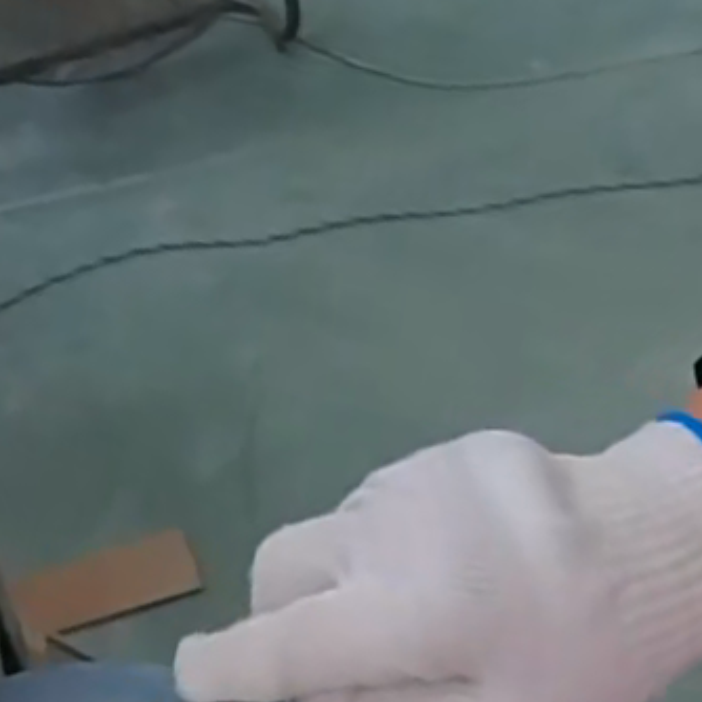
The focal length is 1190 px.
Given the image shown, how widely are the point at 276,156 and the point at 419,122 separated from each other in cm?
21.1

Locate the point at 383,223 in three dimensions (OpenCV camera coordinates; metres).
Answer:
(0.042, -0.166, 1.564)

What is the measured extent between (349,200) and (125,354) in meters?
0.378

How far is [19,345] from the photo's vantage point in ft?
4.665

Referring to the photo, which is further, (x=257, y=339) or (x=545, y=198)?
(x=545, y=198)

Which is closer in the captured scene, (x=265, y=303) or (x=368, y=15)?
(x=265, y=303)

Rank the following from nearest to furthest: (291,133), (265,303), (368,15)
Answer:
(265,303) → (291,133) → (368,15)

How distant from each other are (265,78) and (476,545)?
153.6 cm

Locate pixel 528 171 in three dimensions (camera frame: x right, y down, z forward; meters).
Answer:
(0.237, -0.242, 1.620)

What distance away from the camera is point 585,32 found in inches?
70.82

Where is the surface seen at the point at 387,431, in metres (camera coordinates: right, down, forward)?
(0.040, 0.091, 1.415)

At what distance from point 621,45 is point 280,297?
70.1 centimetres

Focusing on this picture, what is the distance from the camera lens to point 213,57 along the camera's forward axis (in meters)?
1.778

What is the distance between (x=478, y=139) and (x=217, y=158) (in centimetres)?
36.2

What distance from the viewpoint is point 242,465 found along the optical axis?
137.8 centimetres

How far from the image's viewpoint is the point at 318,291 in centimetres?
149.0

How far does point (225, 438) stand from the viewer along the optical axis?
138.8cm

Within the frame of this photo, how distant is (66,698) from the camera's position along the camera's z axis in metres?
0.437

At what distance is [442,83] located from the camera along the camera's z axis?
1747 mm

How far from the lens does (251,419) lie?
1401 mm

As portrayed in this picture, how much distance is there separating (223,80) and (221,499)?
699mm

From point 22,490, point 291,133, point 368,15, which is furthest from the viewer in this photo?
point 368,15

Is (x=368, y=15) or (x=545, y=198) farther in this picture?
(x=368, y=15)
